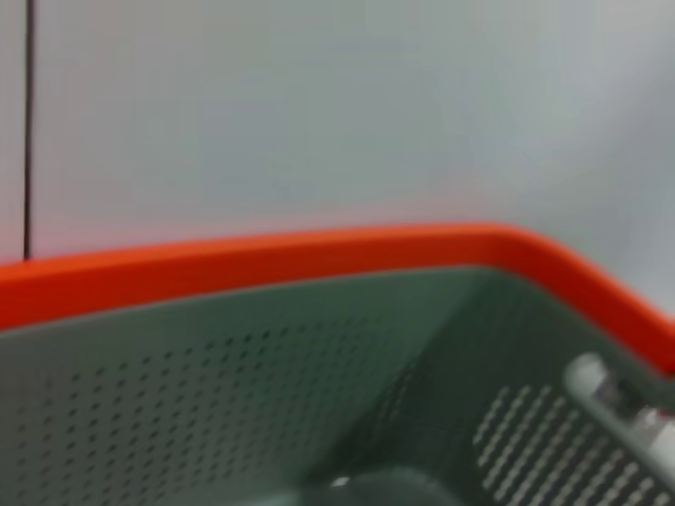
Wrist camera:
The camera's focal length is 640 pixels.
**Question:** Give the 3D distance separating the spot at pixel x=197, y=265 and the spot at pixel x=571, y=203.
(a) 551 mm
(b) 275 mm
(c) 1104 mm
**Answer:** b

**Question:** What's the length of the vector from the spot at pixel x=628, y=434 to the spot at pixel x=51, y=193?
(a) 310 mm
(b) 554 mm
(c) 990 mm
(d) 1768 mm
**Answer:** a

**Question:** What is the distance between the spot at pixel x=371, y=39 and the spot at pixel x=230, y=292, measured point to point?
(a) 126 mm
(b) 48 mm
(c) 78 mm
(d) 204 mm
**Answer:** a

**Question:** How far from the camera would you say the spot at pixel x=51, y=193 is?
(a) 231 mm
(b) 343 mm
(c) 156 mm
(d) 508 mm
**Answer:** a

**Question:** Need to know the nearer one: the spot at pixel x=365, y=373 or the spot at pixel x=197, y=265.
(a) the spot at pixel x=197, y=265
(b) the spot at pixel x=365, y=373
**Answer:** a

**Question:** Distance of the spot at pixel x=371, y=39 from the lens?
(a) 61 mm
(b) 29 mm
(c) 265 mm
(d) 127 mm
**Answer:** c

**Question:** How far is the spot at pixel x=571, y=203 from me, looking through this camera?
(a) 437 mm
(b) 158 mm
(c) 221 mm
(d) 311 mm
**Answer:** a

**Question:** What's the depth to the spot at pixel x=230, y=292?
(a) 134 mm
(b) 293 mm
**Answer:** b

